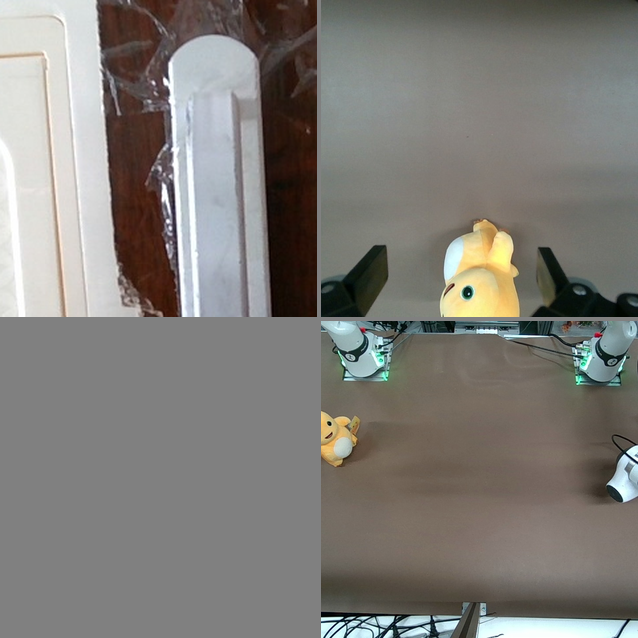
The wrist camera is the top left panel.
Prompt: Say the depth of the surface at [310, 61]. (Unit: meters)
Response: 0.170

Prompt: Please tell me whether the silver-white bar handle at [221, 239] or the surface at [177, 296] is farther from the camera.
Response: surface at [177, 296]

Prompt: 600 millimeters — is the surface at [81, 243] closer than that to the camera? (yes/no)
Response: yes

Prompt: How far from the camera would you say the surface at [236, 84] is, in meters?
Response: 0.154

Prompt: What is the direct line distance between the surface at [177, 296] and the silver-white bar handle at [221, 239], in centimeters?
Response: 4.6

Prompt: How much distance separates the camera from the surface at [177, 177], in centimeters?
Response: 15.8

